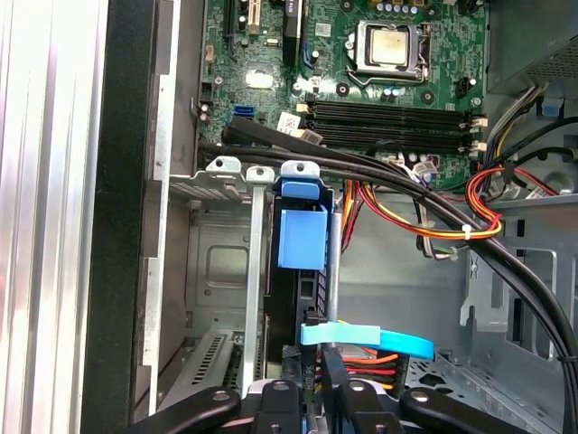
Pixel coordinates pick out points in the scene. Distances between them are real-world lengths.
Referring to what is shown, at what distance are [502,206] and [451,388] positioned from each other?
14.2 cm

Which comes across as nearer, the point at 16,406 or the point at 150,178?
the point at 150,178

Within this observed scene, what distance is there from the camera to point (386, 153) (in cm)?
30.3

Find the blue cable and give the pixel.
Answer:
(370, 339)

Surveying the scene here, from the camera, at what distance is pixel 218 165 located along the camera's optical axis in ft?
0.53

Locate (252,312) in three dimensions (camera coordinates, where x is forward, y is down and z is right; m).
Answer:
(0.162, 0.041, -0.017)

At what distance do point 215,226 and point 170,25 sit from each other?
7.27 inches

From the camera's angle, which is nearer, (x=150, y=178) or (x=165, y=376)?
(x=150, y=178)

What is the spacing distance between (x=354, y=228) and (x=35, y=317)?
0.957 feet

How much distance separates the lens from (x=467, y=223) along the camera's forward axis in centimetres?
23.4

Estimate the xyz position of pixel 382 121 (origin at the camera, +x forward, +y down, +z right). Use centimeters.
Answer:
(30.2, -8.5, 7.9)

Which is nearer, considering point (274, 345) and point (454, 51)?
point (274, 345)

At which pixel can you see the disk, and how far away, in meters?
(302, 281), 0.166 meters

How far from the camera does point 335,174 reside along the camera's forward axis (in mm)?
236

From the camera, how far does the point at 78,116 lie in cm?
31.3

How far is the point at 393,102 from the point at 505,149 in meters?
0.11

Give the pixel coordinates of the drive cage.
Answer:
[221,272]

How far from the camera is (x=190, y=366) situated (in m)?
0.23

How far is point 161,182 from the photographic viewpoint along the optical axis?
149mm

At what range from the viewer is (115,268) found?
0.458 feet
